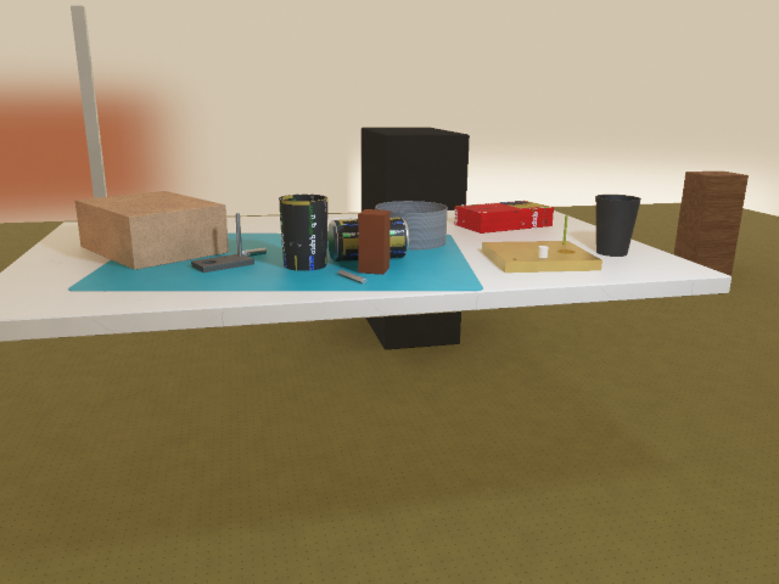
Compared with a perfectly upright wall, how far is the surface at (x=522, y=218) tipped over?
About 0 deg.
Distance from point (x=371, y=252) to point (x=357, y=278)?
About 5.7 centimetres.
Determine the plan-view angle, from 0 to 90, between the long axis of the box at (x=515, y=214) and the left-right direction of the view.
About 27 deg.
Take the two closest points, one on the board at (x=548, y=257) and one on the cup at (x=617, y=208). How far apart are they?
About 4.1 centimetres.
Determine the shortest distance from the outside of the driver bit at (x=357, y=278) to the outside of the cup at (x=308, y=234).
About 4.5 centimetres.
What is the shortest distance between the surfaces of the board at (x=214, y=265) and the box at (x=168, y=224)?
About 4.2 centimetres.
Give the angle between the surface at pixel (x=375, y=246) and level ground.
About 90 deg.
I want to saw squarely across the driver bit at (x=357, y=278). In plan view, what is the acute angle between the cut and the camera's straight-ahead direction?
About 51 deg.
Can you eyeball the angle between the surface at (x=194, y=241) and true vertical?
About 0 deg.
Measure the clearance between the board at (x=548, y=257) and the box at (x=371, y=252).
About 17.3 centimetres.
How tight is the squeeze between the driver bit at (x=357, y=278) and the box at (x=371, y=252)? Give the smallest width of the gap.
About 2.3 centimetres.
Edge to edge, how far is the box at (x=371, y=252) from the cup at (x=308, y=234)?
About 5.5 centimetres.
